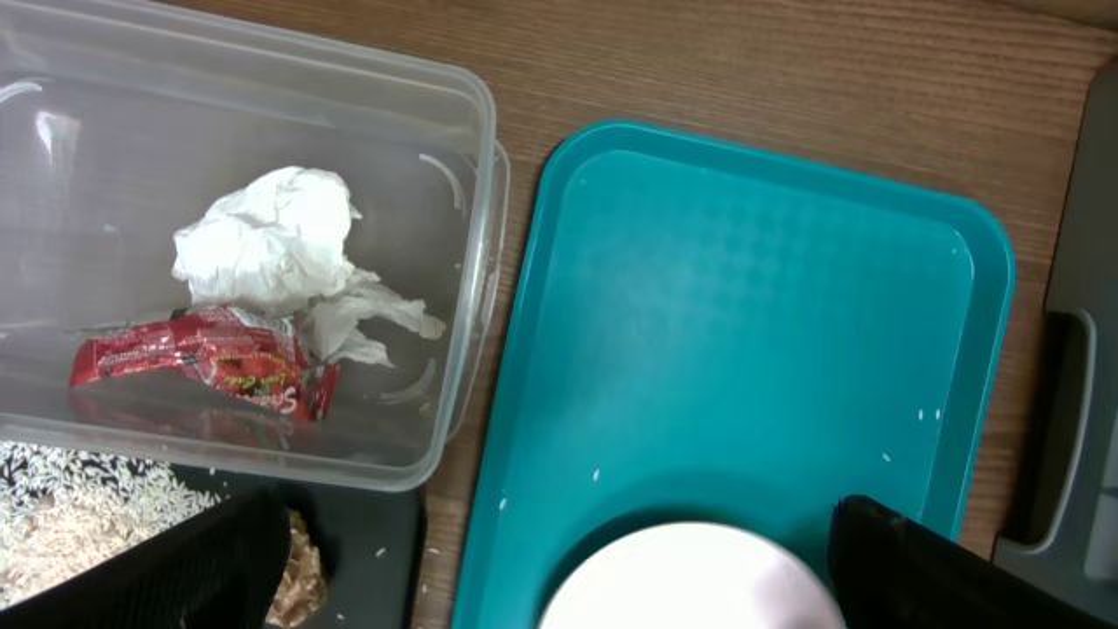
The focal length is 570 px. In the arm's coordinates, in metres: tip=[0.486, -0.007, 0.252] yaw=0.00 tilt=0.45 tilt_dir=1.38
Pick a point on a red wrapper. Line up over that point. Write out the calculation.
Red wrapper: at (201, 357)
Spot straight below the gripper: (519, 365)
Gap right in the image ≈ -0.164 m
Gap up in the image ≈ 0.008 m
Image right, in the arm's axes = (cos(yaw), sin(yaw)) = (cos(0.00), sin(0.00)) = (1.000, 0.000)
Image up, in the arm's axes = (-sin(yaw), cos(yaw)) = (0.000, 1.000)
Move = gap right * image right + gap up * image up = -0.164 * (1.000, 0.000) + 0.008 * (0.000, 1.000) = (-0.164, 0.008) m
Goal = tip + move = (0.486, -0.007) + (-0.164, 0.008) = (0.322, 0.001) m
Distance to move = sqrt((-0.164)^2 + 0.008^2) = 0.164 m
Lined up before the move (within 0.02 m)? 0.164 >= 0.02, so no
